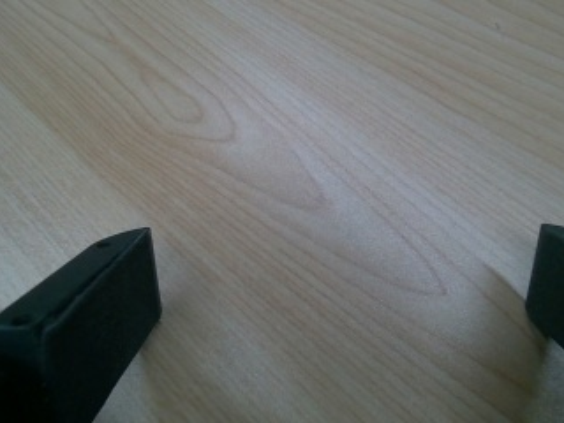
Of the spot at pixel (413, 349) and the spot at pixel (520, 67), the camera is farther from the spot at pixel (520, 67).
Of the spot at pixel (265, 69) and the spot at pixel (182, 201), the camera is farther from the spot at pixel (265, 69).
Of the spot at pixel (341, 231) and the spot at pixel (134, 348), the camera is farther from the spot at pixel (341, 231).
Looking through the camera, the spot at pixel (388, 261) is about 10.1 centimeters away.
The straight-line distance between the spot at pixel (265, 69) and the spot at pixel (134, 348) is 9.9 centimeters.
